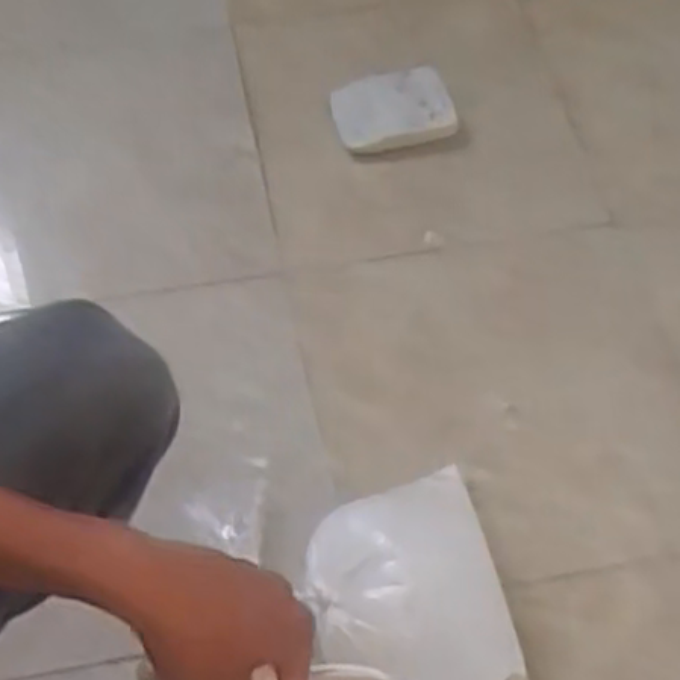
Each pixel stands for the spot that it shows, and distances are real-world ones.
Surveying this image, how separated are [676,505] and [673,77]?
43.1 cm

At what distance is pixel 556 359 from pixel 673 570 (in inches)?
7.18

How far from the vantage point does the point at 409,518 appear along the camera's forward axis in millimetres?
716

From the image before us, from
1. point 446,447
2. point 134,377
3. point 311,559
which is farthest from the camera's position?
point 446,447

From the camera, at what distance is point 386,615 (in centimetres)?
65.5

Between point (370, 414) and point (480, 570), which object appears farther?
point (370, 414)

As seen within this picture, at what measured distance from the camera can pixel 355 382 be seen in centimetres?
83.8

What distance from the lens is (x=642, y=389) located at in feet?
2.771

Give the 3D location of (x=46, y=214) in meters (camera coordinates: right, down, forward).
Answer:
(-0.264, -0.113, 0.932)

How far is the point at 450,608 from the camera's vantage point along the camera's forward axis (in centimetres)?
68.5

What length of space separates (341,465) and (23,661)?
0.266 m

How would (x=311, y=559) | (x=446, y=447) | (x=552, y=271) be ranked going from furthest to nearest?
1. (x=552, y=271)
2. (x=446, y=447)
3. (x=311, y=559)

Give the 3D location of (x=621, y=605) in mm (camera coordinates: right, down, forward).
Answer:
(201, 189, 764)

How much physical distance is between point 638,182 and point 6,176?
1.866 feet

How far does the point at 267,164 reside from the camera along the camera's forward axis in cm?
93.8

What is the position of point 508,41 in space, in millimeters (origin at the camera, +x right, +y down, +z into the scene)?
(168, -299, 1061)

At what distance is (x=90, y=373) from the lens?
520 mm

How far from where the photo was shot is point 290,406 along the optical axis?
827mm

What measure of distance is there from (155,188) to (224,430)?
24.0 centimetres

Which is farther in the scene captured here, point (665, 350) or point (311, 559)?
point (665, 350)

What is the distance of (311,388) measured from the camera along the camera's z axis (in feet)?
2.751

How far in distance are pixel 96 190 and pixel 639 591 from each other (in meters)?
0.565

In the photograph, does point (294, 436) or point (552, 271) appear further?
point (552, 271)
